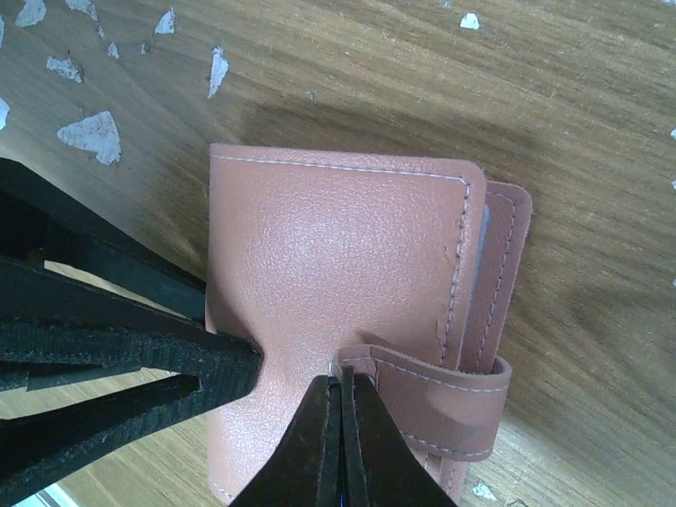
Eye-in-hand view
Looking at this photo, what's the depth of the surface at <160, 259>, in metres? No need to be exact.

0.12

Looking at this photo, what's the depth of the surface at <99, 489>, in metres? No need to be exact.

0.19

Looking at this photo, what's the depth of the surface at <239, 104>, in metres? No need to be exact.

0.12

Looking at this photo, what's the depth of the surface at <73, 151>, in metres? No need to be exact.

0.15

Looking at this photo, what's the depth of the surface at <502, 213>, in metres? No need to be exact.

0.08

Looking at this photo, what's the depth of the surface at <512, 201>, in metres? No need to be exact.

0.08

